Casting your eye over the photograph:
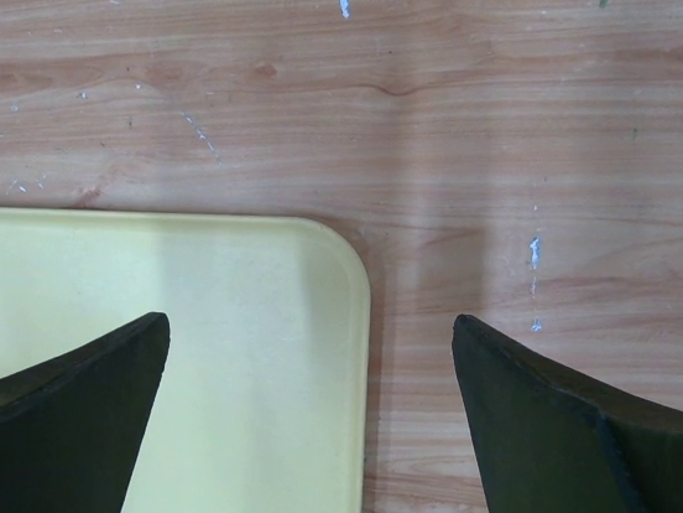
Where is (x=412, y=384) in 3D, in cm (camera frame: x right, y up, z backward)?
(3.3, -5.9, -22.2)

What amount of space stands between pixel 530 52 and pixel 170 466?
0.845ft

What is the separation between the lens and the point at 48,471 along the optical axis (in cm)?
8.6

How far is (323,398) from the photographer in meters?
0.226

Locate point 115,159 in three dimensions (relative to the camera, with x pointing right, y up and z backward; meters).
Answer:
(-0.111, 0.048, -0.233)

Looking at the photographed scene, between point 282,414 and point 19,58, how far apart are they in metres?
0.219

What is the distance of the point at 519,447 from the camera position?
10.0cm

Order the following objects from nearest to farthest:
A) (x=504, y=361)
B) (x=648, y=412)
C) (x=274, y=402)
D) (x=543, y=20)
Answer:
1. (x=648, y=412)
2. (x=504, y=361)
3. (x=543, y=20)
4. (x=274, y=402)

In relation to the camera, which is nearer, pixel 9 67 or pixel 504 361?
pixel 504 361

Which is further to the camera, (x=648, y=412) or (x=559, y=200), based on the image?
(x=559, y=200)

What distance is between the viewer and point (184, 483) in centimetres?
24.2

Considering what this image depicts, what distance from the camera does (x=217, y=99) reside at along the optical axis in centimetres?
22.3

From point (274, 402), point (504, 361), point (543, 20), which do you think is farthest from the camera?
point (274, 402)

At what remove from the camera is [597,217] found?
0.204 m

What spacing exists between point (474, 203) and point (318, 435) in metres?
0.129

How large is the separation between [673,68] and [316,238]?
0.161 meters

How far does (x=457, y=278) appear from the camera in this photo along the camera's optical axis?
0.705 feet

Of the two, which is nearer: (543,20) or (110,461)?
(110,461)

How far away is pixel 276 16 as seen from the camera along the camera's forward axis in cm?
21.5

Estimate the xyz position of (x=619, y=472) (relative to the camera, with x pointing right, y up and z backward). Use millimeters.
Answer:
(38, -30, -66)

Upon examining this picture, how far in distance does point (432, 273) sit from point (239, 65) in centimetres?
12.9

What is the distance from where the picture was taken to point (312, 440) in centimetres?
22.9

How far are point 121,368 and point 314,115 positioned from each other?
14.2 cm
